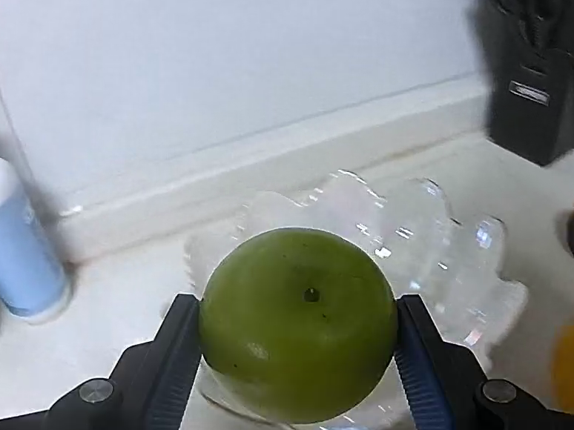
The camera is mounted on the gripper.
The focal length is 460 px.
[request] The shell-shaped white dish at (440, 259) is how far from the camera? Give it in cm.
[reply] 28.4
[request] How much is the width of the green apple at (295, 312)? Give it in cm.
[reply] 4.8
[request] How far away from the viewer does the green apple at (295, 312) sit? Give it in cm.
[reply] 9.8
